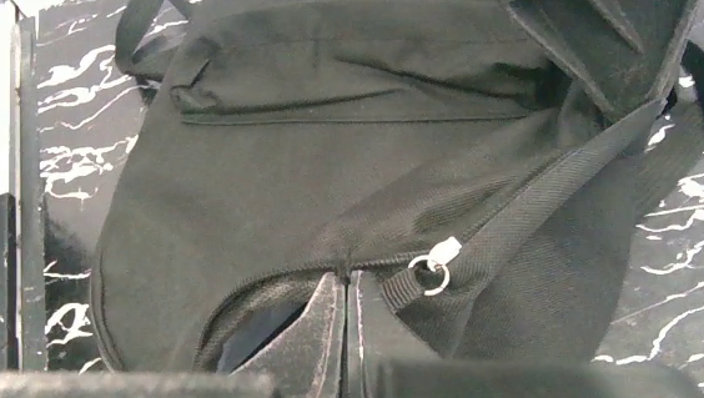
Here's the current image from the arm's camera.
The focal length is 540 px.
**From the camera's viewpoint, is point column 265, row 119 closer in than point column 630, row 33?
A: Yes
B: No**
B

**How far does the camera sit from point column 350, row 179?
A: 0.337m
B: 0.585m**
A

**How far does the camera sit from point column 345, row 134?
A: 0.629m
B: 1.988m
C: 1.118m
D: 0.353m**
D

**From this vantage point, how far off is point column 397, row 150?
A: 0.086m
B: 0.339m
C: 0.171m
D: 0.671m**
B

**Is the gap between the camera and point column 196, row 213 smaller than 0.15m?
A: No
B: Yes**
A

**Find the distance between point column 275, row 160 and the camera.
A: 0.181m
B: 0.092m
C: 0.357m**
C

